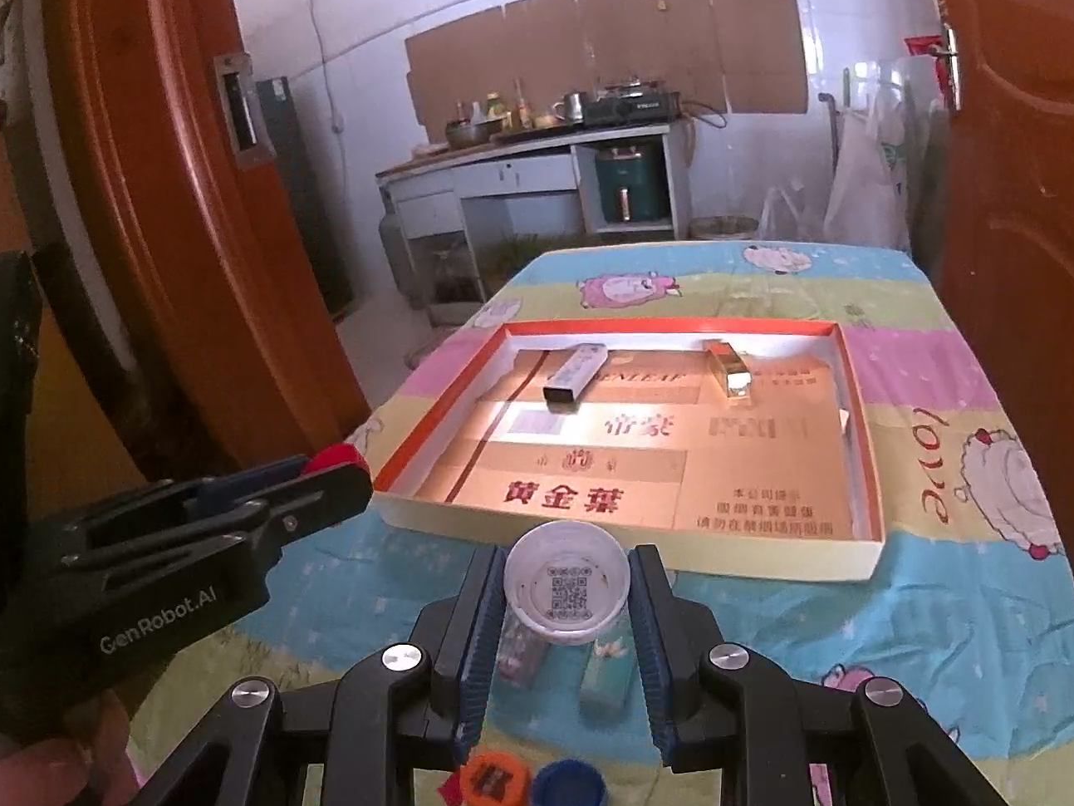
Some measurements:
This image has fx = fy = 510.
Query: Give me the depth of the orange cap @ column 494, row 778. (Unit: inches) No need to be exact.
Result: Depth: 7 in.
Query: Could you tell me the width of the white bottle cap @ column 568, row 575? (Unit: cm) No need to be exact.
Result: 3 cm, roughly.
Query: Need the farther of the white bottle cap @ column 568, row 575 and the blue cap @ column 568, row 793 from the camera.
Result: The more distant is the blue cap.
